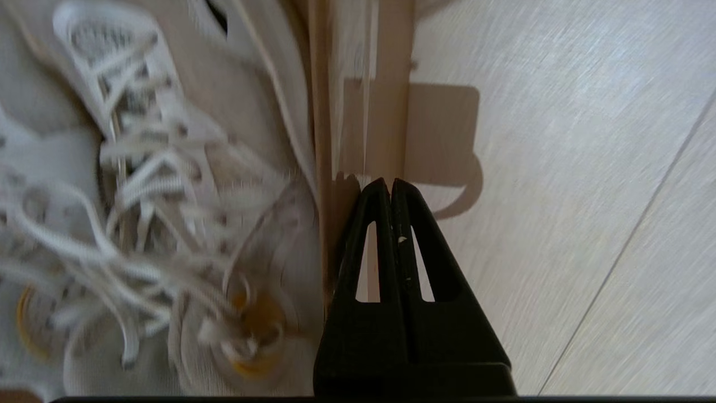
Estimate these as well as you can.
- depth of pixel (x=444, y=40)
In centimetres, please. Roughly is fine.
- Maybe 17 cm.
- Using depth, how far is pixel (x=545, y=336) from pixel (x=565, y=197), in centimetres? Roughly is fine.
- About 10 cm.
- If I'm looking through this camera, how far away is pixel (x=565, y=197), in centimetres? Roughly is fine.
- 19 cm, roughly.
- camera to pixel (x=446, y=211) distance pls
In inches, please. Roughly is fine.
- I'd say 8 in.
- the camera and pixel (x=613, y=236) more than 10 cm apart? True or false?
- True
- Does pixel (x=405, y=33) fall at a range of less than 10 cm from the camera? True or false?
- False
